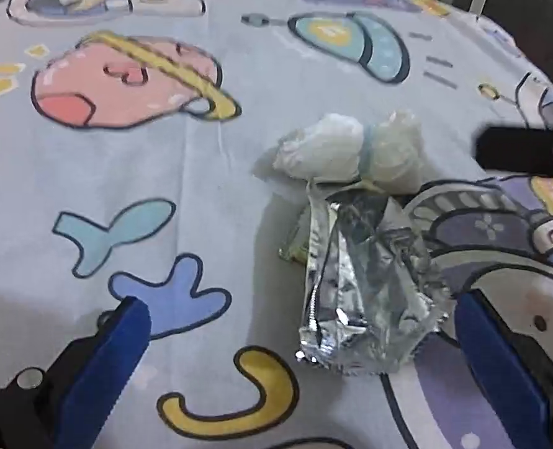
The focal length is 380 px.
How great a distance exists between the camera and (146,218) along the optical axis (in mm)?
184

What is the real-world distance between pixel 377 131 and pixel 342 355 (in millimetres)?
120

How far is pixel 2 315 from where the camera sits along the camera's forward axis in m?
0.139

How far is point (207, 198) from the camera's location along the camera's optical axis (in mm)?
197

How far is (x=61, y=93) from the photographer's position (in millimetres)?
242

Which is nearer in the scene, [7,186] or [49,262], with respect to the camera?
[49,262]

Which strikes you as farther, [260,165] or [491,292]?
[260,165]

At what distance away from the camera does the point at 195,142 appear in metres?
0.223

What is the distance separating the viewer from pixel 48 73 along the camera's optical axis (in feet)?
0.847

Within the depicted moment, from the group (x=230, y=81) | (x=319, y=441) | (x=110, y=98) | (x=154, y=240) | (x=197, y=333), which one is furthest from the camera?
(x=230, y=81)

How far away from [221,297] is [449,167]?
0.569 feet

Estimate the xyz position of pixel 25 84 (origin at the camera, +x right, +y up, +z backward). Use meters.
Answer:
(-0.208, 0.108, -0.247)

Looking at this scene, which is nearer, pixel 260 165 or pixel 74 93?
pixel 260 165

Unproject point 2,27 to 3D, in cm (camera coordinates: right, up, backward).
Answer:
(-32.5, 21.6, -31.2)

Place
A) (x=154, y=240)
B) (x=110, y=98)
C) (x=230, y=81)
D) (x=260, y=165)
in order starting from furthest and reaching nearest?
(x=230, y=81) → (x=110, y=98) → (x=260, y=165) → (x=154, y=240)

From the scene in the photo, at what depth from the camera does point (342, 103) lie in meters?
0.269

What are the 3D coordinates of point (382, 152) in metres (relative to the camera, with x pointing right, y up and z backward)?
(0.054, 0.036, -0.187)

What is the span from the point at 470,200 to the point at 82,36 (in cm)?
36.5

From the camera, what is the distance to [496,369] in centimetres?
8.1

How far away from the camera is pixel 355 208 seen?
16.9cm

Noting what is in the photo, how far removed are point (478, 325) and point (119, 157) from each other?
0.199 meters

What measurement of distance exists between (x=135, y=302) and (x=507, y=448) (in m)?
0.161
